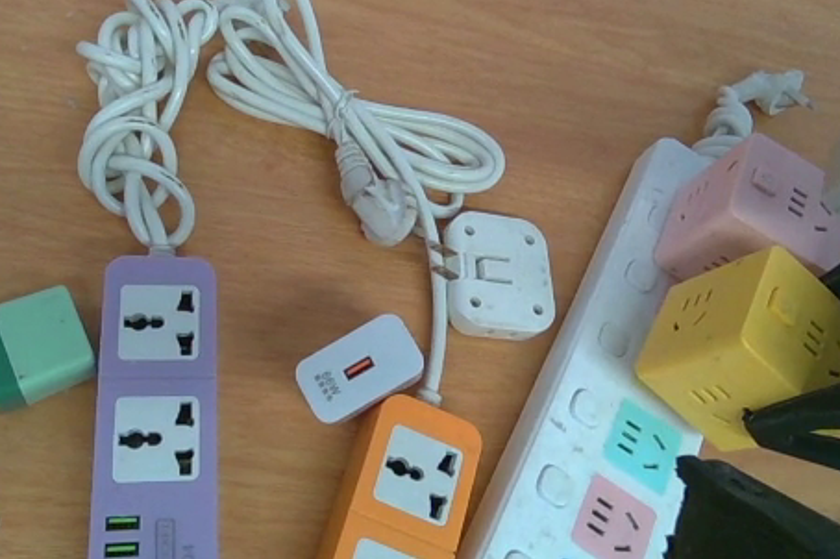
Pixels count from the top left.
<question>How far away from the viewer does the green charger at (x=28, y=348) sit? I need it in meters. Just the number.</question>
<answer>0.298</answer>
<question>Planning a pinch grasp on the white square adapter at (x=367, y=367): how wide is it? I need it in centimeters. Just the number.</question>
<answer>3.0</answer>
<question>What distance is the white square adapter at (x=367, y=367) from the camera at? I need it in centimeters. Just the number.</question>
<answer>29.8</answer>
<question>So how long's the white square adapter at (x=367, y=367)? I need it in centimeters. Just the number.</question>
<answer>5.0</answer>
